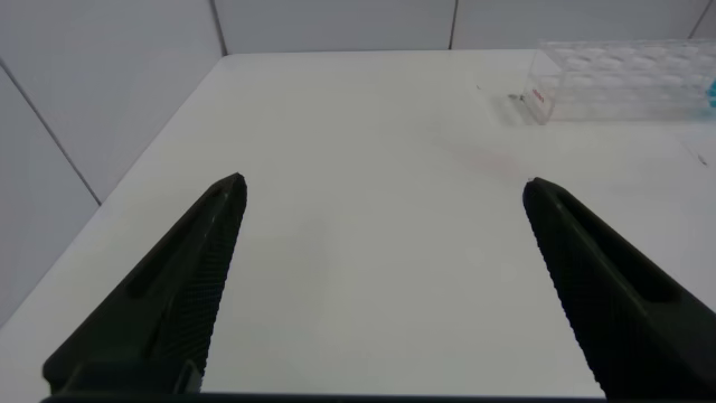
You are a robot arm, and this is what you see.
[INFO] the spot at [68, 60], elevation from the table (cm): 12
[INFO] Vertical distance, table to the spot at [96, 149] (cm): 5
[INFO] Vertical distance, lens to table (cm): 23
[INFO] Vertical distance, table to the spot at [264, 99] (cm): 0
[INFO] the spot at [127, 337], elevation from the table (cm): 17
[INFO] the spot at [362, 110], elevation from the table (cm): 0
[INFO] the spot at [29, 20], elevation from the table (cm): 16
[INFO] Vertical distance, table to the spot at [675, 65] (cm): 7
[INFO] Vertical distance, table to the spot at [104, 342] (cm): 17
